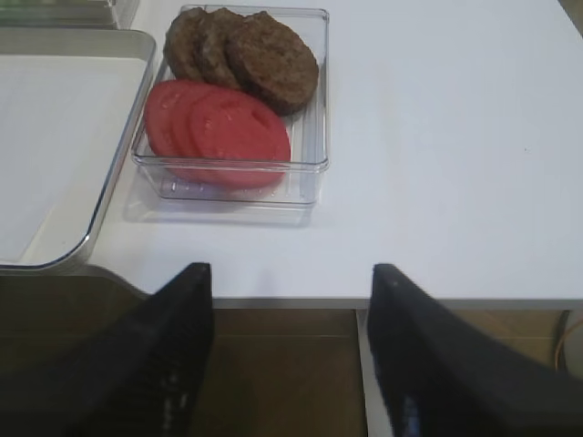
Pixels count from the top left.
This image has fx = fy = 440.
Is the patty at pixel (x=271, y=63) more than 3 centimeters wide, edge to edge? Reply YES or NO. YES
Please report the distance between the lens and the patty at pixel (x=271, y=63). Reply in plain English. Around 35.4 centimeters.
